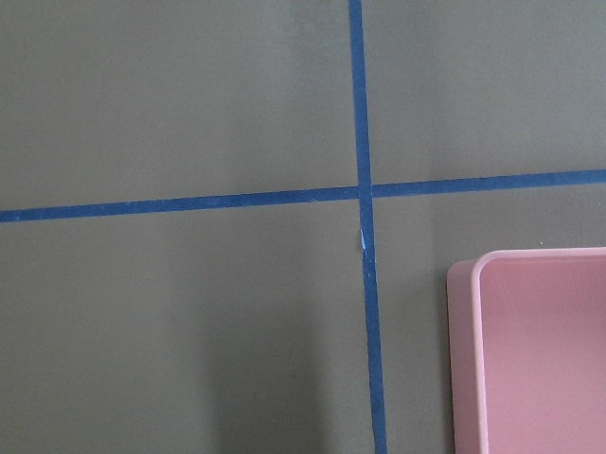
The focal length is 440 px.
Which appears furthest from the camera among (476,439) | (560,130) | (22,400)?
(22,400)

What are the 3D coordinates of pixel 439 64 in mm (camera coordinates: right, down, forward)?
(105, -124, 338)

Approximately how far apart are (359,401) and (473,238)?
0.496 ft

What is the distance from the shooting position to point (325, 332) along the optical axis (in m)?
0.338

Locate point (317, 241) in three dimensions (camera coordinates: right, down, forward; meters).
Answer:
(0.011, 0.013, 0.342)

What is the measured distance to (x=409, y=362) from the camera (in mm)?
331

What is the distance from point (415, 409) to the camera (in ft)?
1.081

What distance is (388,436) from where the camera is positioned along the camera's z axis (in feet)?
1.085

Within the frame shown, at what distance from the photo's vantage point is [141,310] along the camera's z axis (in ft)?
1.159

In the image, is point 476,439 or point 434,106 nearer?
point 476,439

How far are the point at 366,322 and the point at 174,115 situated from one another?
225mm

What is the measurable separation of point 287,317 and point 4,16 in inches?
13.93

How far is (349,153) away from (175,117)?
145 mm

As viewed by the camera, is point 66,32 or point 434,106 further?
point 66,32

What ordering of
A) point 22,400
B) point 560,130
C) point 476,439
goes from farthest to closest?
point 22,400 > point 560,130 > point 476,439

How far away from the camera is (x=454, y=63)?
33.7 centimetres

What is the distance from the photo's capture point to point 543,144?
32.8cm

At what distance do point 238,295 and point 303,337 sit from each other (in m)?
0.061

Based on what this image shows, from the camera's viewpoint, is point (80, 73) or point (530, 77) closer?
point (530, 77)

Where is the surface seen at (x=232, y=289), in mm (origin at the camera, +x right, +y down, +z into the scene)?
(-57, 51, 347)

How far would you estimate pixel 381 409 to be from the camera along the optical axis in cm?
33.2

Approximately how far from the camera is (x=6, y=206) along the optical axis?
36.8 cm

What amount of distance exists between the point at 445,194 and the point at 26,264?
34.5 centimetres
